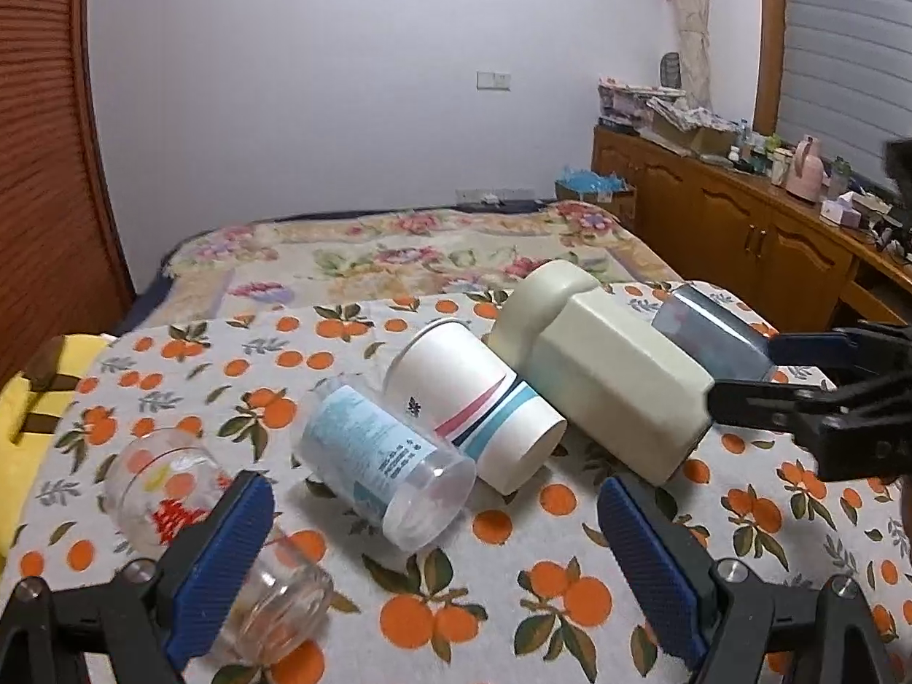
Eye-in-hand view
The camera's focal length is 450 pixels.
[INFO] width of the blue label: 3.7cm
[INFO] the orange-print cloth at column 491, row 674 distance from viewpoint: 15.4cm
